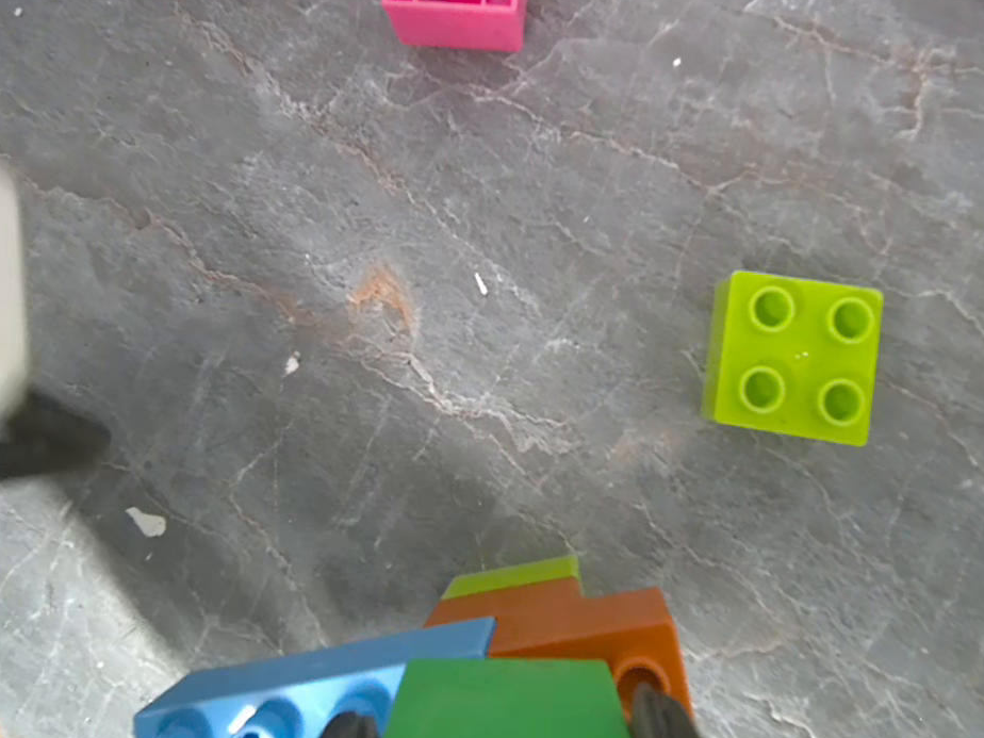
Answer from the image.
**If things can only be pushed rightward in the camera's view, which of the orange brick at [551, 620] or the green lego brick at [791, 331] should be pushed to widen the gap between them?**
The green lego brick

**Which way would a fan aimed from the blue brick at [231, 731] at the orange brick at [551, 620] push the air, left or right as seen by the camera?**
Right

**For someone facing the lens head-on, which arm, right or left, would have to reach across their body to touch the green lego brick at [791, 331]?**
Right

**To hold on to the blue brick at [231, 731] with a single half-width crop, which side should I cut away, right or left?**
Right

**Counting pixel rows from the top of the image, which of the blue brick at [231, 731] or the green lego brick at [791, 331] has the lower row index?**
The green lego brick

